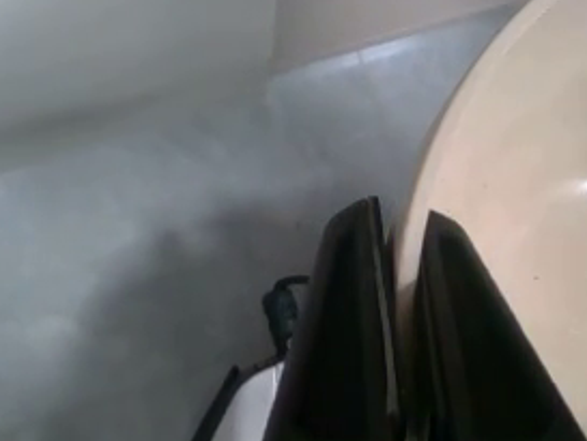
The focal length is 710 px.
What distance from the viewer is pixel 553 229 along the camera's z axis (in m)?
0.164

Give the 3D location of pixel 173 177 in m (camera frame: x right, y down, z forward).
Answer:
(-0.122, -0.043, 0.737)

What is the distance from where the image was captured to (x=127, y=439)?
0.702 metres

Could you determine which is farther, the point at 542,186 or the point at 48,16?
the point at 48,16

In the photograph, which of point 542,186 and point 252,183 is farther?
point 252,183

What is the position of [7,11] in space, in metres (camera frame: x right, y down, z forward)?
(-0.135, -0.099, 0.349)

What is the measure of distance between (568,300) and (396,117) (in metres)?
0.619

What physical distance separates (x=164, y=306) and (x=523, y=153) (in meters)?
0.602

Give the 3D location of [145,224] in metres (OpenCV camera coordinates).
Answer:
(-0.149, 0.005, 0.728)

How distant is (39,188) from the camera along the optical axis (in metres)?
0.722

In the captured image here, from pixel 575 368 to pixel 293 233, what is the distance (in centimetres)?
58.3

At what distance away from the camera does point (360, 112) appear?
0.765 metres

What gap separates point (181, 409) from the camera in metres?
0.710

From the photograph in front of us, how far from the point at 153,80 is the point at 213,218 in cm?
23.7

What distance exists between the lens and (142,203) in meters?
0.730

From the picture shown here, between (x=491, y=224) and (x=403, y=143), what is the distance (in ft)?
2.035

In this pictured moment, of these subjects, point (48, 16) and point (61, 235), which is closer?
point (48, 16)

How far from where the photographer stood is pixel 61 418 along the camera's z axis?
698 millimetres

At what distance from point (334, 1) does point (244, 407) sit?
0.384 m

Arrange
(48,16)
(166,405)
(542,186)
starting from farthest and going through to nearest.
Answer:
(166,405), (48,16), (542,186)

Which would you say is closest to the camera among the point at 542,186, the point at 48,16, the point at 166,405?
the point at 542,186

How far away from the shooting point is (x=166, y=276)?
72.3cm

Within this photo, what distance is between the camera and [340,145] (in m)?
0.758
